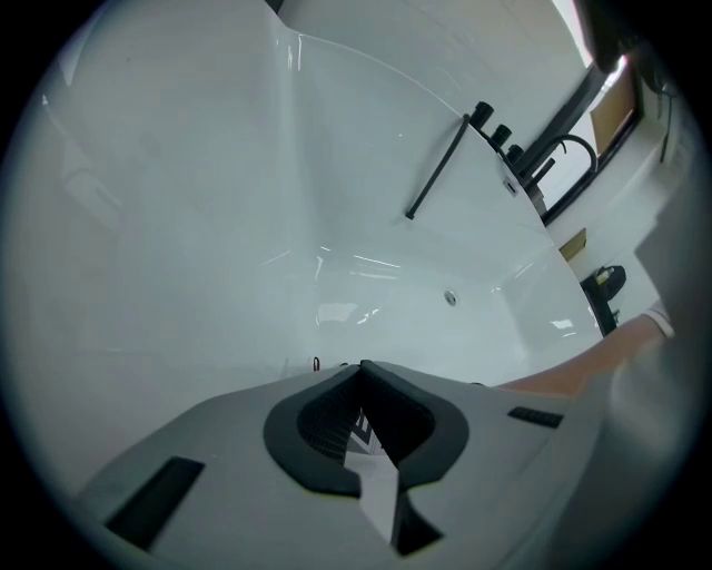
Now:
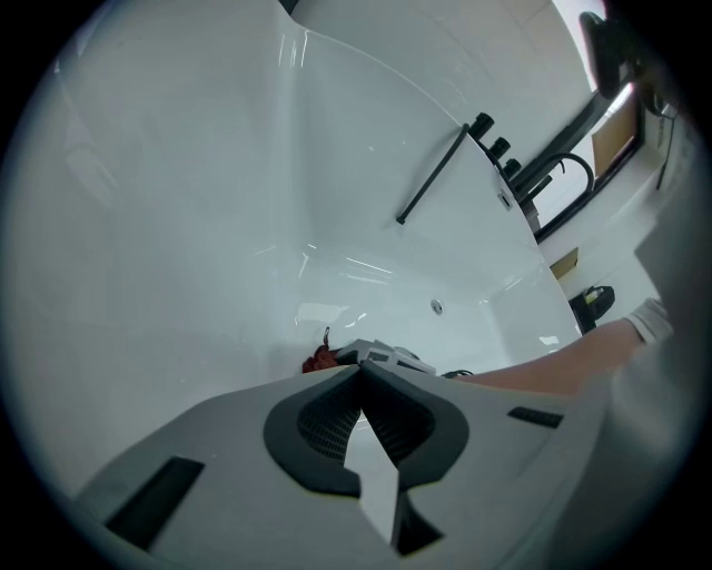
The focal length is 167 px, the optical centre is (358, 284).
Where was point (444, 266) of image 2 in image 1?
[454, 257]
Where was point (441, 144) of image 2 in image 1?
[443, 136]
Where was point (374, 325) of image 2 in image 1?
[387, 321]
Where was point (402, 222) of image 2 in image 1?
[411, 217]
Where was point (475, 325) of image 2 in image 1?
[489, 314]
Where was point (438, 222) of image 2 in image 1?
[446, 214]
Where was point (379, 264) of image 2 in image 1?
[391, 260]
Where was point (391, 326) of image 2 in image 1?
[406, 321]
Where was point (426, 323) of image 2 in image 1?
[441, 315]
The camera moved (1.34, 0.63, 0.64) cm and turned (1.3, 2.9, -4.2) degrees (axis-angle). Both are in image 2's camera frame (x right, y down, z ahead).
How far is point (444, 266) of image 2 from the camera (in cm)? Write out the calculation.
In image 1: (454, 257)
Lens distortion: too large to triangulate
Depth ≈ 58.0 cm
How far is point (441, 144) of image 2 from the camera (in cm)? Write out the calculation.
In image 1: (443, 136)
Lens distortion: too large to triangulate
Depth ≈ 28.6 cm
